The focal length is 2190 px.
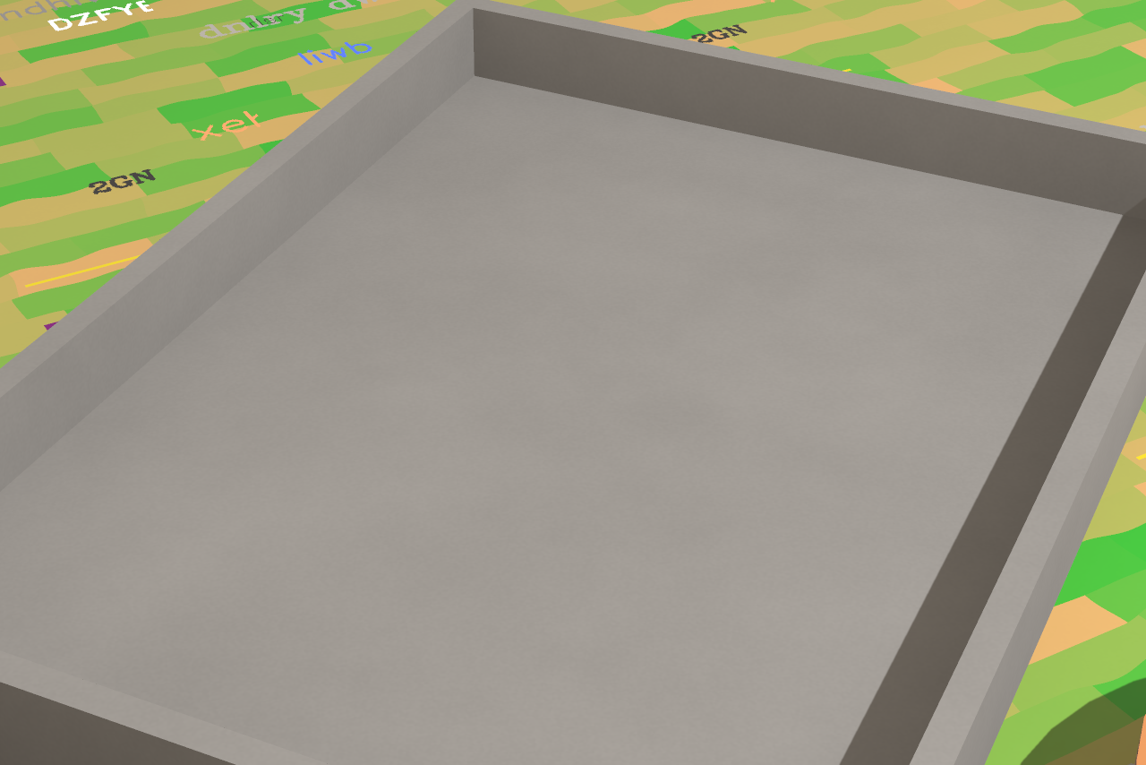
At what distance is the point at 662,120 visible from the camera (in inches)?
20.28

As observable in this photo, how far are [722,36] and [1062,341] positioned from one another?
16.0cm

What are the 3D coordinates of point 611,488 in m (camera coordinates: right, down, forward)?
(0.007, 0.019, 0.395)

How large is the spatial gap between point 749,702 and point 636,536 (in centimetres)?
4.6

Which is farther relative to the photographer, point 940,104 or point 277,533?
point 940,104

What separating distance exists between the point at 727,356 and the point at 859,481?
46mm

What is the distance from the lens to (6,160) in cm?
50.3

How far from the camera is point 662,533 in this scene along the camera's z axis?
0.384 metres

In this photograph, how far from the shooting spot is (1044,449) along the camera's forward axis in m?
0.406

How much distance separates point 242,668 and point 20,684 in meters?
0.041

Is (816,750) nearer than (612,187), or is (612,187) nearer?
(816,750)

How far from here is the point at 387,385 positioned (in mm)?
422

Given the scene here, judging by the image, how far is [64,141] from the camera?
511 millimetres

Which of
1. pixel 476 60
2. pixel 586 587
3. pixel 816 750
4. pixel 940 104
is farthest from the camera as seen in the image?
pixel 476 60

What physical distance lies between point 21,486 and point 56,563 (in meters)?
0.024

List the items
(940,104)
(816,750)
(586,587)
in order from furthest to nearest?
1. (940,104)
2. (586,587)
3. (816,750)

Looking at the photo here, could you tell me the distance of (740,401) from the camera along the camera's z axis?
418 millimetres

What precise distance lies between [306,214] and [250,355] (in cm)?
5.3

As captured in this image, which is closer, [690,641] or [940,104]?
[690,641]

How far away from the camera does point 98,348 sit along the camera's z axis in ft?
1.347

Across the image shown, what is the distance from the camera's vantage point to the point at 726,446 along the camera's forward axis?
1.332 feet

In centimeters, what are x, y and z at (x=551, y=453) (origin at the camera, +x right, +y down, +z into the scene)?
(-0.4, 1.3, 40.4)

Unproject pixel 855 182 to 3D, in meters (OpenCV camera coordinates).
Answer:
(0.063, -0.045, 0.491)
